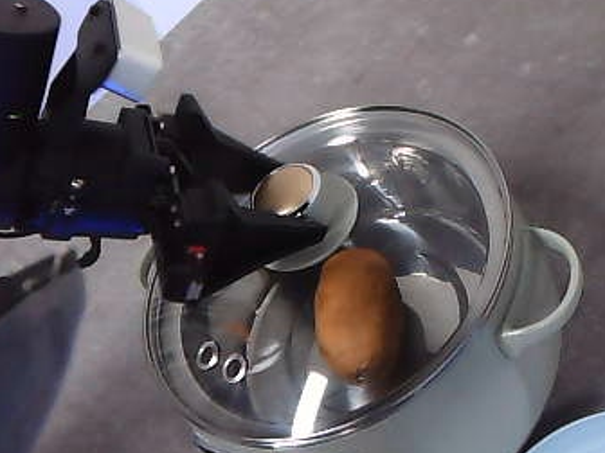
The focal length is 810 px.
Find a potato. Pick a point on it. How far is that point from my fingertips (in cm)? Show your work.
Where the fingertips would meet: at (370, 270), depth ≈ 13.4 cm
Potato: at (359, 304), depth ≈ 48.8 cm
Ahead = object depth - fingertip depth = 48.8 - 13.4 = 35.4 cm
Right of the fingertips ≈ -0.7 cm
Down from the fingertips ≈ 8.9 cm
Straight-line distance = √(ahead² + right² + down²) = √(35.4² + (-0.7)² + 8.9²) = 36.5 cm
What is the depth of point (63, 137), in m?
0.377
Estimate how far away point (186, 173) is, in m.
0.435
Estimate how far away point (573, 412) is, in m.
0.515
